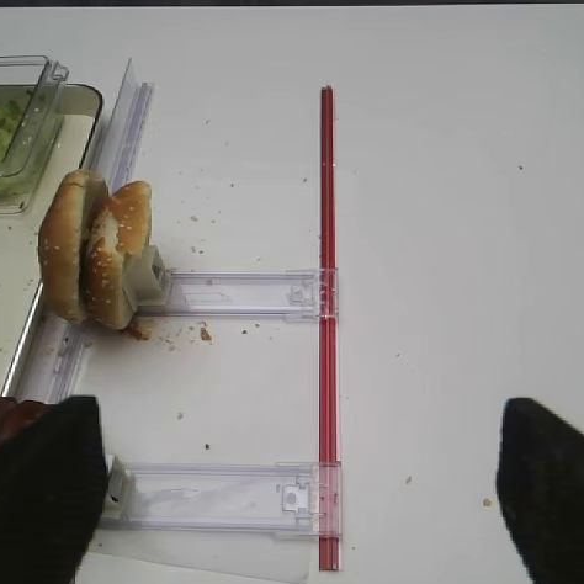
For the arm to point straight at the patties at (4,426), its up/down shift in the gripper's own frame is 0.094 metres down.
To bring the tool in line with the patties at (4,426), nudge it left.
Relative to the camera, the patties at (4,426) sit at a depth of 0.282 metres.
